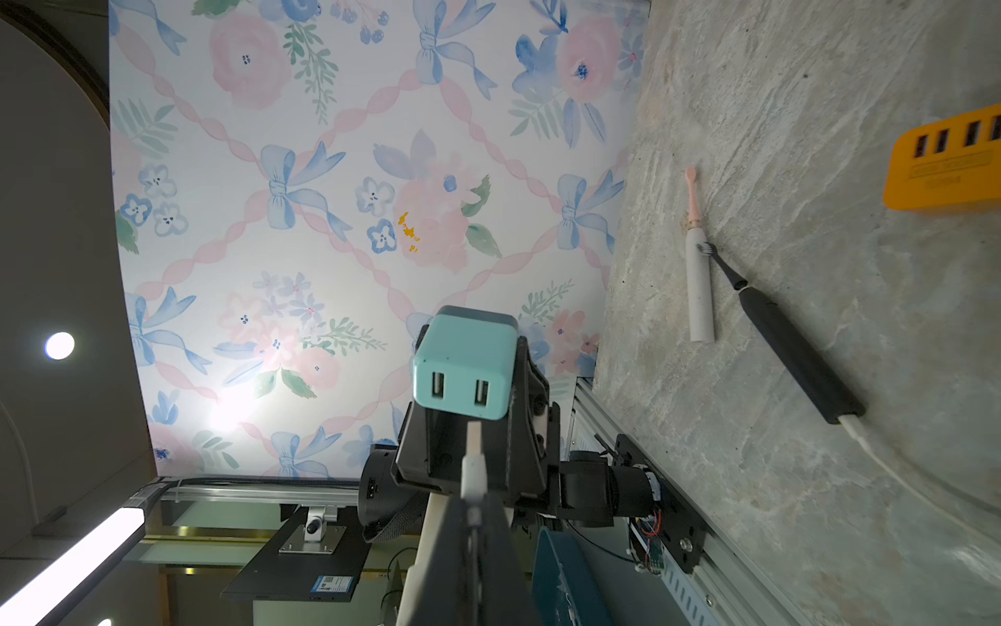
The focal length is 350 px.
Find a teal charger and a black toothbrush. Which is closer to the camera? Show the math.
Teal charger: pixel (464, 359), depth ≈ 13.2 cm
Black toothbrush: pixel (829, 392), depth ≈ 27.3 cm
Compare the depths: 13.2 < 27.3
Closer: teal charger
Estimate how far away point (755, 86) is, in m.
0.382
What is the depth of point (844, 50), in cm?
29.8
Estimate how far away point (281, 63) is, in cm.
63.9
